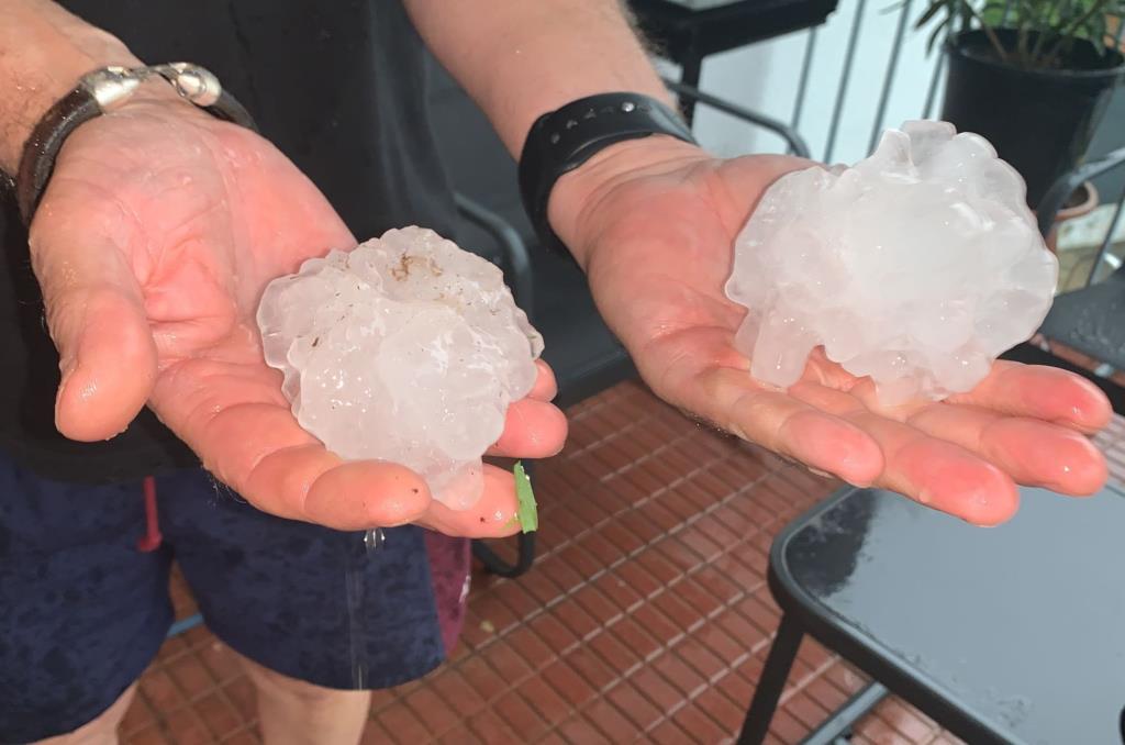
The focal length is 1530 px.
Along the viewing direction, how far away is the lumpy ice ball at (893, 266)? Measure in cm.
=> 45.7 centimetres
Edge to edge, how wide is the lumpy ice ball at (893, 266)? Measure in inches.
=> 3.7 inches
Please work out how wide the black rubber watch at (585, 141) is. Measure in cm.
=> 1.9 centimetres
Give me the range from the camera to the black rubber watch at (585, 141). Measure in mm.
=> 517 millimetres
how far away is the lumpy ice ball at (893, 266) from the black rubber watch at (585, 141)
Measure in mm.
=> 119 millimetres
